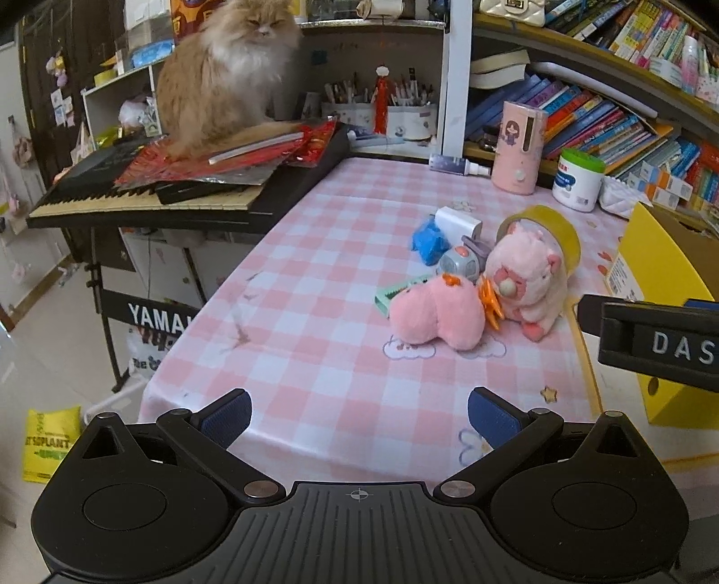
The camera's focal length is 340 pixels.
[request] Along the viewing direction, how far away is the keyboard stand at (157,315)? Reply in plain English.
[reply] The picture puts the keyboard stand at (157,315) at a depth of 88.2 centimeters.
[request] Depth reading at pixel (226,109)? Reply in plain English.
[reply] The depth of pixel (226,109) is 48.3 centimeters.
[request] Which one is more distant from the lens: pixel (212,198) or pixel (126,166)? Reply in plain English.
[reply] Of pixel (212,198) and pixel (126,166), the one farther from the camera is pixel (126,166).
